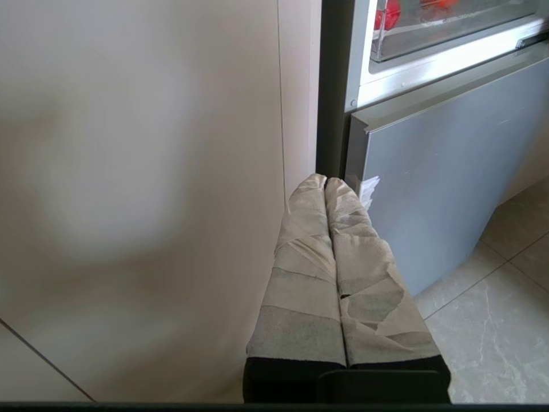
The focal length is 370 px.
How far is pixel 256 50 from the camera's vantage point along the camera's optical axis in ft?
1.50

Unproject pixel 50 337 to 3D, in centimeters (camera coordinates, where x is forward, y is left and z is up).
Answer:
(54.4, 32.0, -18.8)

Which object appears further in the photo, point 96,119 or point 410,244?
point 410,244

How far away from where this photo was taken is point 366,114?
0.57 m

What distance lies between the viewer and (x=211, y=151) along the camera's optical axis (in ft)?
1.67

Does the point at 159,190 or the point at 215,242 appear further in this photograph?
the point at 215,242

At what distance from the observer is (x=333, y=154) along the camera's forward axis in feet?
2.07

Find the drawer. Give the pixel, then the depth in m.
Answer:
(457,26), 0.653 m

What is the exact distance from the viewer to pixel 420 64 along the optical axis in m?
0.60

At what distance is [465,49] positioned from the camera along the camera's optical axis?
644 millimetres

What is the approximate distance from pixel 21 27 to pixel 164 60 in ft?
0.41

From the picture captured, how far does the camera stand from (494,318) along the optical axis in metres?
1.13

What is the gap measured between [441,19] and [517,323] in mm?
951

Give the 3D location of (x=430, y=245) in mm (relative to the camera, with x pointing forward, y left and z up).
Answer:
(953, -406, -102)

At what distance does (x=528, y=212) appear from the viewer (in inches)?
55.70

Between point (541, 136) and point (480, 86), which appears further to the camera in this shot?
point (541, 136)

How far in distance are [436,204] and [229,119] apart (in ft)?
1.78

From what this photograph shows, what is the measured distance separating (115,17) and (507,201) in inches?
61.23
